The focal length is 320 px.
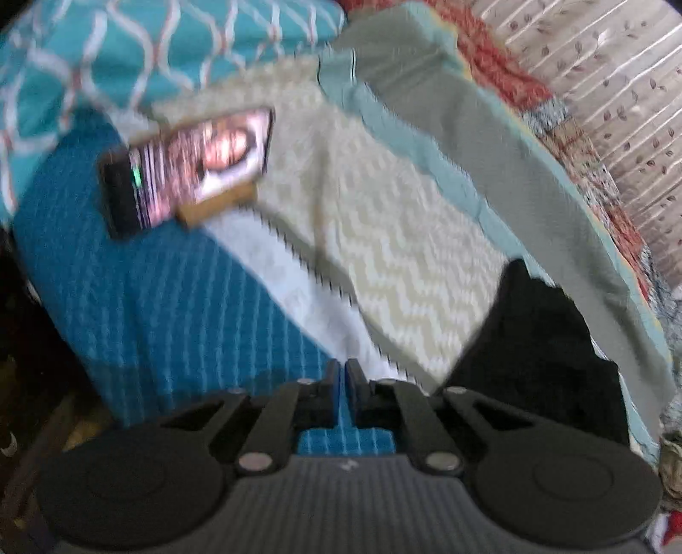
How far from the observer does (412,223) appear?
345 mm

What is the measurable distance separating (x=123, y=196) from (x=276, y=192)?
5.65 inches

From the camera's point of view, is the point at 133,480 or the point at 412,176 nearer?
the point at 133,480

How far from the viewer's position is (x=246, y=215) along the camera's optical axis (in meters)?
0.248

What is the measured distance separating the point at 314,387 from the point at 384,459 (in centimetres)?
4.9

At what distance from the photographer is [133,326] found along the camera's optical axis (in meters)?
0.163

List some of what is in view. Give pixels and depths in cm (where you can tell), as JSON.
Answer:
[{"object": "phone", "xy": [192, 171], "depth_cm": 20.6}, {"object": "teal patterned pillow", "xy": [128, 56]}, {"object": "pants", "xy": [537, 341]}, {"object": "blue quilt", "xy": [171, 307], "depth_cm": 18.1}]

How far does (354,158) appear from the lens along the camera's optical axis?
36.2 cm

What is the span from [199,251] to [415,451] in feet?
0.674

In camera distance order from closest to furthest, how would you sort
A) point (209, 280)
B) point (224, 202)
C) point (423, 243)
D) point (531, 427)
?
point (531, 427) < point (209, 280) < point (224, 202) < point (423, 243)

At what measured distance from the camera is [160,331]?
16.9 cm

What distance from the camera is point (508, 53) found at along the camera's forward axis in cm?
70.2

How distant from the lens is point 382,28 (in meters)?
0.446

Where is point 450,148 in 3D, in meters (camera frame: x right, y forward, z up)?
(0.171, 0.477, 0.243)

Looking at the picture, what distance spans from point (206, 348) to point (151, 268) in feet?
0.233

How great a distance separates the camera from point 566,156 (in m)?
0.720

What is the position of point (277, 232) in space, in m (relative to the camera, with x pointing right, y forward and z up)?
(-0.057, 0.250, 0.048)

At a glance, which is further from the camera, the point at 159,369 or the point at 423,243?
the point at 423,243
